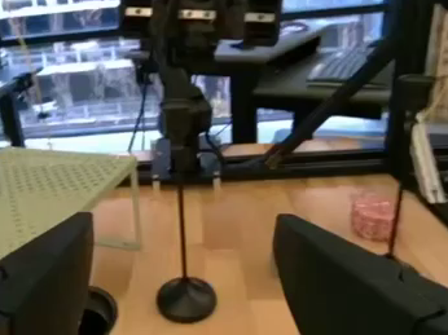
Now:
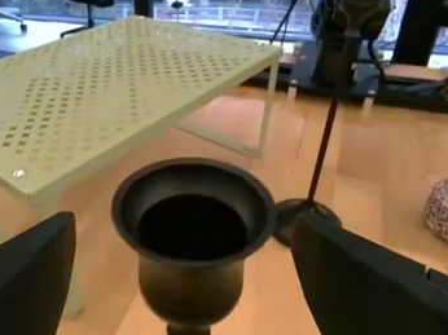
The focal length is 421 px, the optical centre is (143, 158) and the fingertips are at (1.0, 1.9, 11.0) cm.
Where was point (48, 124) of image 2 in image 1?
out of view
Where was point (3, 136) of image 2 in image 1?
out of view
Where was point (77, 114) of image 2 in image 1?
out of view
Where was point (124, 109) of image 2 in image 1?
[10, 237]
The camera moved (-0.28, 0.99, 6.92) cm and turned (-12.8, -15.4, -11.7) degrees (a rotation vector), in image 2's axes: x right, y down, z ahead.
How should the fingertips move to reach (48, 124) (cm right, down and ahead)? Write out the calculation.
In image 1: out of view, so can't triangulate
Depth ≈ 32.1 cm
Right of the camera = (x − centre x) × depth ÷ focal length = (48 − 143) × 32.1 ÷ 421 = -7.2 cm
Down from the camera = (y − centre y) × depth ÷ focal length = (124 − 158) × 32.1 ÷ 421 = -2.6 cm
Offset = (right, down, depth) − fingertips = (-7.2, -2.6, 32.1) − (1.0, 1.9, 11.0) = (-8.2, -4.5, 21.1) cm
Would the fingertips close on that exact spot? no
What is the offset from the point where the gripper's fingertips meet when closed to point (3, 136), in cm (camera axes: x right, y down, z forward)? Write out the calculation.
In image 1: out of view, so can't triangulate
Depth ≈ 30.8 cm
Right of the camera = (x − centre x) × depth ÷ focal length = (3 − 143) × 30.8 ÷ 421 = -10.2 cm
Down from the camera = (y − centre y) × depth ÷ focal length = (136 − 158) × 30.8 ÷ 421 = -1.6 cm
Offset = (right, down, depth) − fingertips = (-10.2, -1.6, 30.8) − (1.0, 1.9, 11.0) = (-11.2, -3.5, 19.8) cm
Would the fingertips close on that exact spot? no
